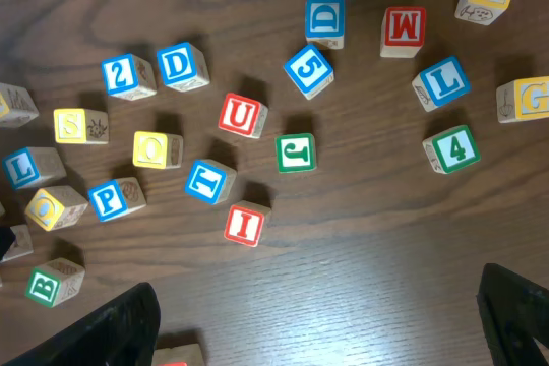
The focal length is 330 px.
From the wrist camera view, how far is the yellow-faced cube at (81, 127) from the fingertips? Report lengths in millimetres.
about 287mm

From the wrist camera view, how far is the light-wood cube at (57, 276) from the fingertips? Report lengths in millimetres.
about 315mm

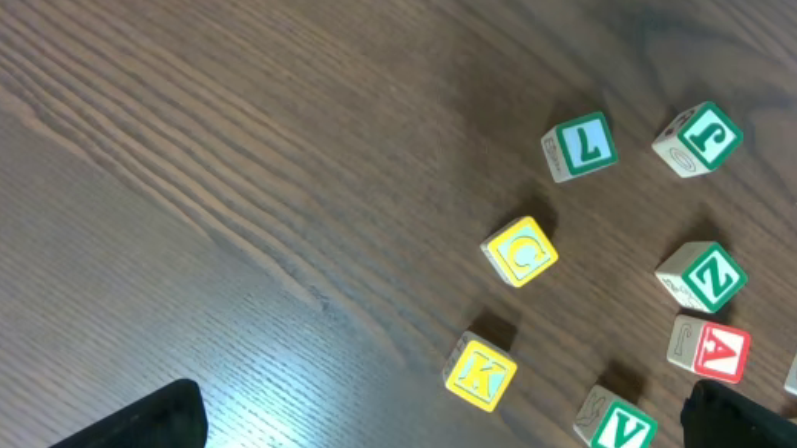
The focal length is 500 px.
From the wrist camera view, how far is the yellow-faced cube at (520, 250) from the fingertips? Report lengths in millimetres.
about 187mm

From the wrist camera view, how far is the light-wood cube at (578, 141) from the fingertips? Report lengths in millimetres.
about 217mm

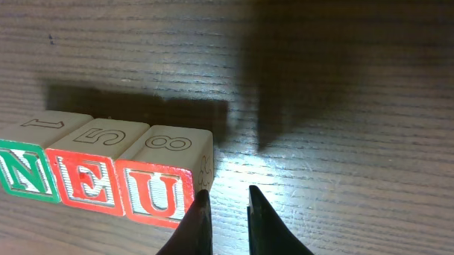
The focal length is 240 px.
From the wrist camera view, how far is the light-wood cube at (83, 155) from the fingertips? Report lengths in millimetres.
about 56mm

